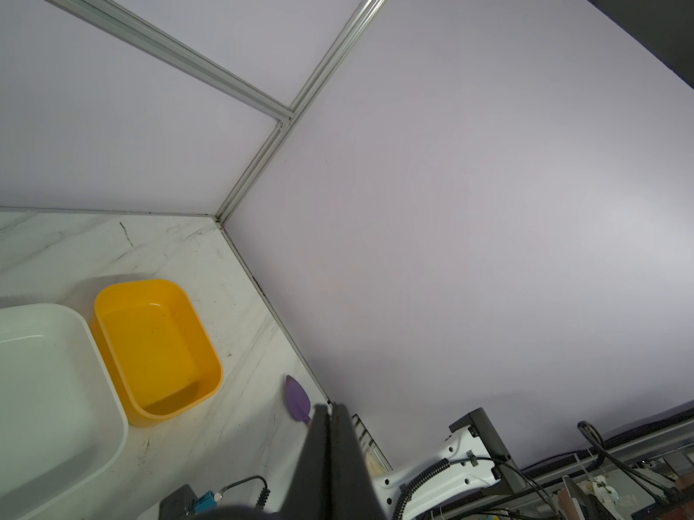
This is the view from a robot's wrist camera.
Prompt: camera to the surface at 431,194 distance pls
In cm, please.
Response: 70.0 centimeters

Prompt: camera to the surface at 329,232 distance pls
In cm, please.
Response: 82.3 centimeters

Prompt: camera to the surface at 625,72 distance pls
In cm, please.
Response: 54.1 centimeters

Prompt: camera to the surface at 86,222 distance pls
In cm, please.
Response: 60.1 centimeters

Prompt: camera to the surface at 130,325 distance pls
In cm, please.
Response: 54.1 centimeters

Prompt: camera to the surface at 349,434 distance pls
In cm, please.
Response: 7.9 centimeters

